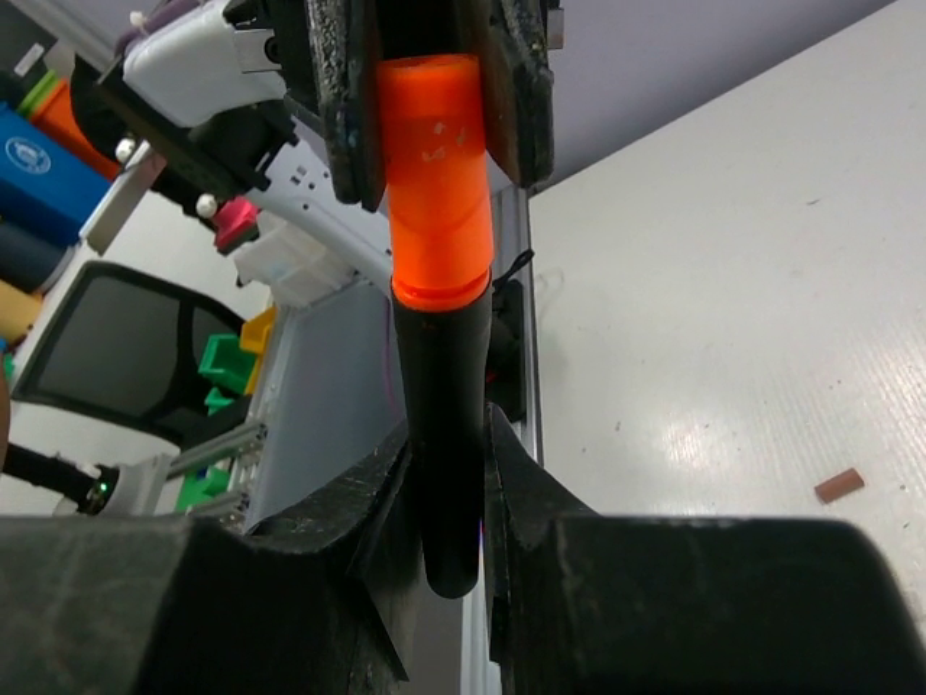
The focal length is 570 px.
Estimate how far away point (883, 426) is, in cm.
40.9
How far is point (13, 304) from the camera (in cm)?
197.0
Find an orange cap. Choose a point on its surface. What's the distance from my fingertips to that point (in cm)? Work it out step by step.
Where the fingertips would meet: at (453, 415), depth: about 14.9 cm
Orange cap: at (428, 94), depth: about 6.8 cm
Forward = object depth - fingertip depth = 6.8 - 14.9 = -8.1 cm
Right of the fingertips: about 0.0 cm
Down from the fingertips: about -4.9 cm
Total distance = sqrt(forward^2 + right^2 + down^2) = sqrt((-8.1)^2 + 0.0^2 + (-4.9)^2) = 9.5 cm
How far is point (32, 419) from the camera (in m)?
1.804
